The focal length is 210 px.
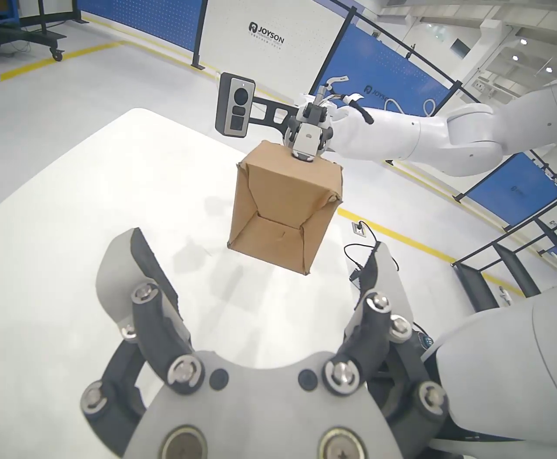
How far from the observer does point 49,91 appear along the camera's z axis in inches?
50.31

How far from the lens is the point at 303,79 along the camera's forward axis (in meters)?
2.464

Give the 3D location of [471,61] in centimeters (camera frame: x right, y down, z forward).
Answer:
(336.7, -282.0, 298.1)

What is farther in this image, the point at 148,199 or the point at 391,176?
the point at 391,176

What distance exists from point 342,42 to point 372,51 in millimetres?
353

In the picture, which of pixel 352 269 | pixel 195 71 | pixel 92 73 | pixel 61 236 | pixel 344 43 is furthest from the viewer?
pixel 195 71

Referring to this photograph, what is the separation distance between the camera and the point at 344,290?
434 millimetres

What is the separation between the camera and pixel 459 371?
331 millimetres

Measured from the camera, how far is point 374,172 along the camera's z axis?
2582 mm

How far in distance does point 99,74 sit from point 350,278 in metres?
2.548

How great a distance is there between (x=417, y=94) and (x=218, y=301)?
3.302 m

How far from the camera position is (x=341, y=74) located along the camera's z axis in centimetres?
234.5

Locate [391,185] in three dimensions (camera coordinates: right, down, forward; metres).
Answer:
(1.557, -0.596, 2.541)

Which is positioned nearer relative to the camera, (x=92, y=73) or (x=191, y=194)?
(x=191, y=194)

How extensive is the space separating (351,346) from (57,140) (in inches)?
65.63

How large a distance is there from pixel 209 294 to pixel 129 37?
3569 millimetres

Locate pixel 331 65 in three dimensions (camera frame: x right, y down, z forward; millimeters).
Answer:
(753, -1926, 2294)

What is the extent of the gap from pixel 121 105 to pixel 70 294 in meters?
1.817

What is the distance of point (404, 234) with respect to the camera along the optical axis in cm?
193.5

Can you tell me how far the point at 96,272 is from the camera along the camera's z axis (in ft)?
0.863

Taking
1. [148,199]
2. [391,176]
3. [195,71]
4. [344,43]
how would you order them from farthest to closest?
[391,176], [195,71], [344,43], [148,199]

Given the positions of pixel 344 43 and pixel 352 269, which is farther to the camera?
pixel 344 43

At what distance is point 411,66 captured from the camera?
2.174 metres
